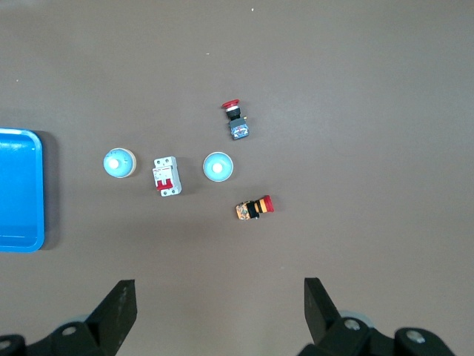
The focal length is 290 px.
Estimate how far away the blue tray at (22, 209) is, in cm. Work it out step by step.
Actual span ≈ 26.2 cm
Opposite edges: (22, 129), (22, 252)
Span in the image = 252 − 129 = 123 px
Distance from the camera = focal length × actual span ÷ span in the image = 290 × 26.2 ÷ 123 = 61.8 cm
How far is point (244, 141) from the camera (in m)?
0.619
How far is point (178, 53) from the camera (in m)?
0.596
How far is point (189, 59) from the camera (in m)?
0.597
